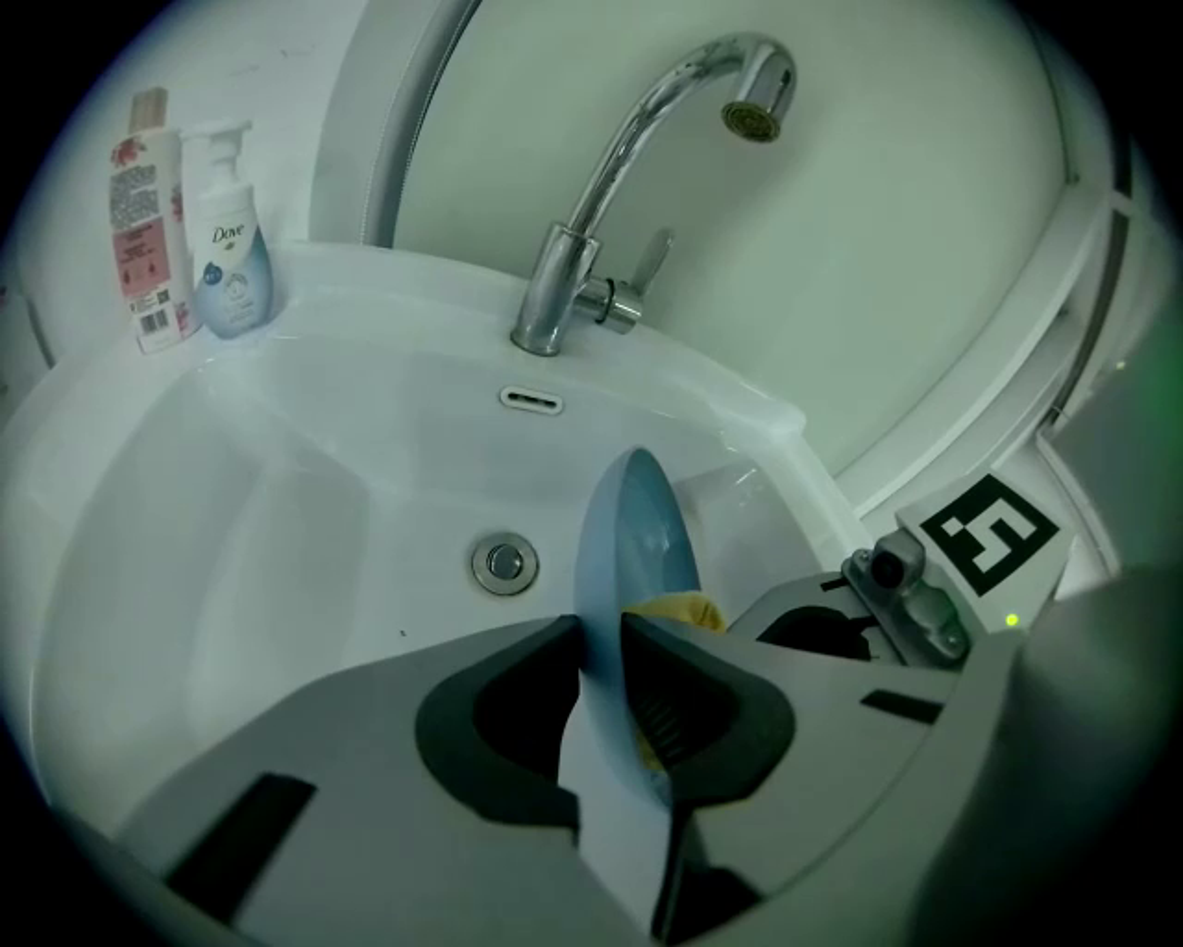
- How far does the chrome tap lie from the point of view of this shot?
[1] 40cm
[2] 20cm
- [2]
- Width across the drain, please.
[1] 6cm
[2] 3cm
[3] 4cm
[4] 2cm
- [1]
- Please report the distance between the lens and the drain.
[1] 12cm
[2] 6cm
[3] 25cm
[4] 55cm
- [3]
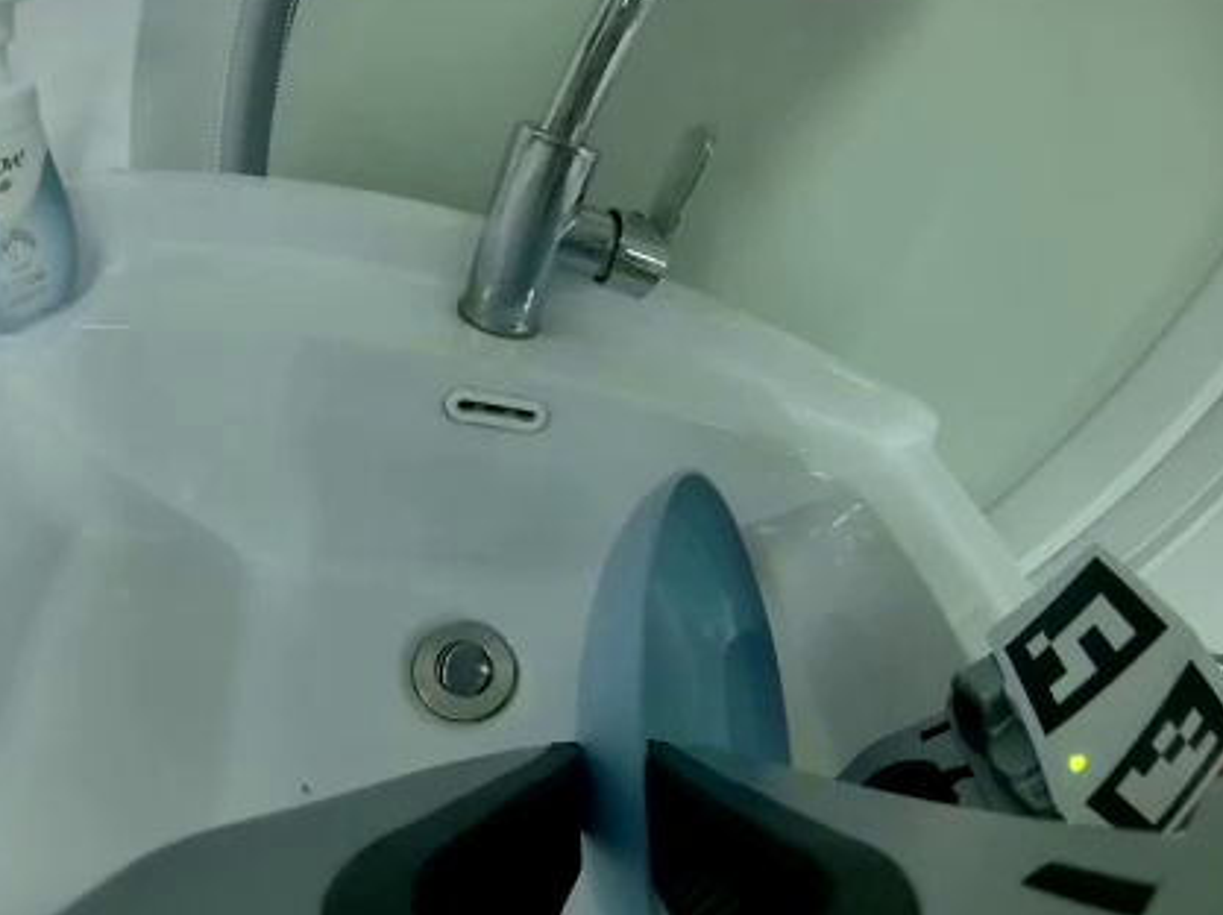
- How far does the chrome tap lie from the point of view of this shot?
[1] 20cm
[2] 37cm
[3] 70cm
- [1]
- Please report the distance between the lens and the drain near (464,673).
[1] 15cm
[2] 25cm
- [2]
